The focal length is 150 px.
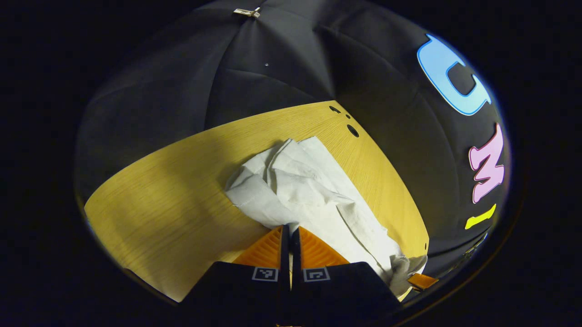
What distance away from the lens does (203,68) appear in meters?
0.280

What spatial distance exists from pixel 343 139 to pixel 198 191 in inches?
13.54

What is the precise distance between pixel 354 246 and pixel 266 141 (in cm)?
21.7

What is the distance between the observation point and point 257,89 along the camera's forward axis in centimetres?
49.9

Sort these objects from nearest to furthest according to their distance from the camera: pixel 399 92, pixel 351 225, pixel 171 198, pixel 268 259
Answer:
pixel 268 259 < pixel 171 198 < pixel 351 225 < pixel 399 92

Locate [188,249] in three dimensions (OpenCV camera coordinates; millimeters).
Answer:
(-87, 81, 80)

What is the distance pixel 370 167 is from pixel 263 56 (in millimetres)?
560

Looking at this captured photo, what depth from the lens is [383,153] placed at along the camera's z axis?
50.0 centimetres

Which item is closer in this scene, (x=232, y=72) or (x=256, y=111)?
(x=232, y=72)

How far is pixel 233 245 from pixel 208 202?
5.0 centimetres

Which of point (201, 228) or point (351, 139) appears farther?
point (351, 139)

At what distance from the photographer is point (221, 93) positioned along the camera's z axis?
1.395 feet

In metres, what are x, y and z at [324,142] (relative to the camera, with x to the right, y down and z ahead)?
(0.070, -0.054, 0.289)

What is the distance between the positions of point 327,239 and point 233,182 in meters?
0.132

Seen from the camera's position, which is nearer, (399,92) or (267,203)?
(267,203)

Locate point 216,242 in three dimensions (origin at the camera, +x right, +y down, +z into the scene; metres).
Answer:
(-0.064, 0.076, 0.098)

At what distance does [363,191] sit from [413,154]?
348 millimetres

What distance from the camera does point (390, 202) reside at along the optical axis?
319mm

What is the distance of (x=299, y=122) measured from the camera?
0.285 metres

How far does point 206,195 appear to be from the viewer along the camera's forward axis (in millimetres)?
119

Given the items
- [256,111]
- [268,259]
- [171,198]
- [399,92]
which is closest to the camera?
[268,259]

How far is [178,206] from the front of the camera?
9.6cm

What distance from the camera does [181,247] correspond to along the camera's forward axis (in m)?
0.077
